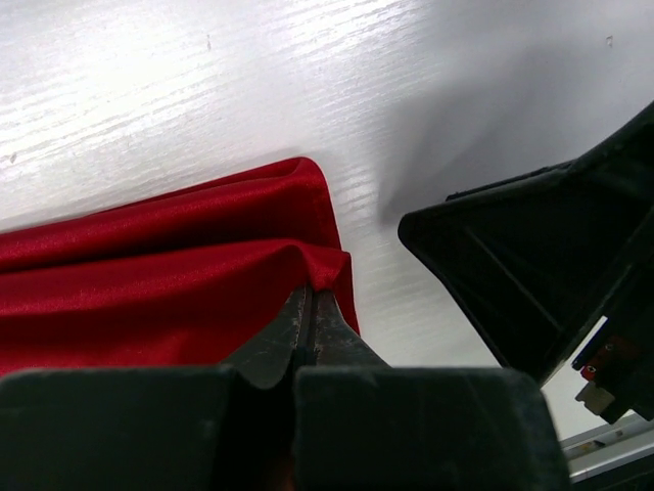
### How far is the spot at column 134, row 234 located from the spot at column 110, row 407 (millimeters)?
143 mm

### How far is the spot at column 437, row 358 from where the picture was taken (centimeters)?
22.1 cm

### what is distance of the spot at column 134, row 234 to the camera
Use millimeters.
159 mm

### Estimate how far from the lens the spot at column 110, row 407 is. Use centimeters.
3.2 cm

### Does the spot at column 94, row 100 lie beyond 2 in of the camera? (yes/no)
yes

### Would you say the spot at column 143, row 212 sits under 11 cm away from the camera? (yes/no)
no

